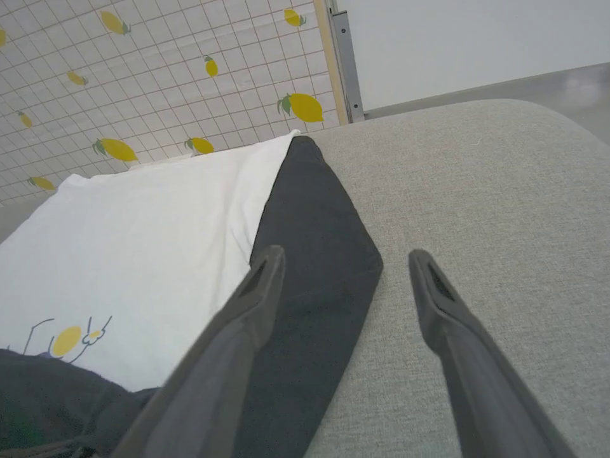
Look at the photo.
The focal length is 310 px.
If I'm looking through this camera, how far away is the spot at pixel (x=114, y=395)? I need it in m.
The spot at pixel (x=114, y=395) appears at a camera distance of 0.183 m.

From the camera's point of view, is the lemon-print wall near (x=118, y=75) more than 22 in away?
Yes

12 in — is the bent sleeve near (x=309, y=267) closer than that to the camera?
Yes

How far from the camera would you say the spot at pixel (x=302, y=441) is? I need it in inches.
The depth of the spot at pixel (x=302, y=441) is 6.2 in.

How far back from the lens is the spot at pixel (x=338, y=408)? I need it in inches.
The spot at pixel (x=338, y=408) is at a depth of 6.6 in.

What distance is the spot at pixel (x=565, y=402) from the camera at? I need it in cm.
In this image, the depth of the spot at pixel (x=565, y=402) is roughly 14.1 cm.

